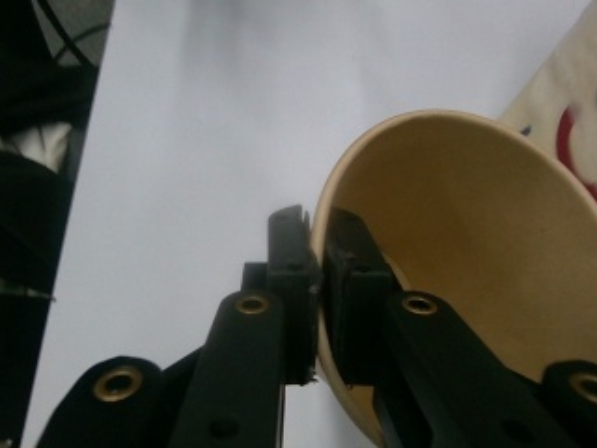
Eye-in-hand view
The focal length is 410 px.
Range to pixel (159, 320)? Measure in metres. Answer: 0.216 metres
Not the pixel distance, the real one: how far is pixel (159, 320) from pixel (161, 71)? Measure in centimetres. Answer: 17.0 centimetres
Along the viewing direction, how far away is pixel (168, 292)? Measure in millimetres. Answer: 222 millimetres
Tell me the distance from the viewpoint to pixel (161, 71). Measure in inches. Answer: 10.8 inches
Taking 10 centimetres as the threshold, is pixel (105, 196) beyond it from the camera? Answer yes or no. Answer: yes
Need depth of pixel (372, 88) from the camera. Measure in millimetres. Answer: 285 millimetres
